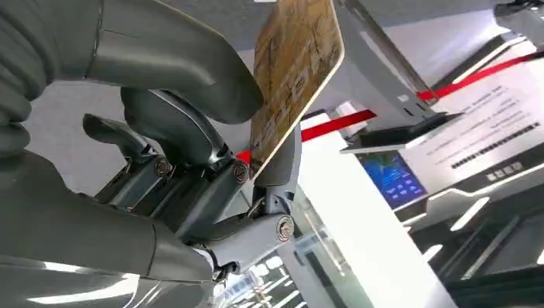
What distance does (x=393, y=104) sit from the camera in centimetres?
134.2

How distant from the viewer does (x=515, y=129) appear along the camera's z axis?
6318mm

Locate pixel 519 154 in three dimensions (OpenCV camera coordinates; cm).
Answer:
(464.4, 0.6, 638.8)

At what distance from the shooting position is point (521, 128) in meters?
6.243

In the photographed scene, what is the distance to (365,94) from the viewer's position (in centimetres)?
140.5

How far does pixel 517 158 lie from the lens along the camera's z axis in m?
6.430

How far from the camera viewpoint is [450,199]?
7.571m

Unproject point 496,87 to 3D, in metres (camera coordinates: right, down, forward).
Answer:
(4.199, -1.242, 6.358)

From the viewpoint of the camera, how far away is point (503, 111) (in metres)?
6.386

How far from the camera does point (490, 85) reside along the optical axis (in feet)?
20.997

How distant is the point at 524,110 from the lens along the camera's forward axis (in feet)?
20.160

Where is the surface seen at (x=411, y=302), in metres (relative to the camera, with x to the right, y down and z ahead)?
(1.409, 1.511, 3.427)
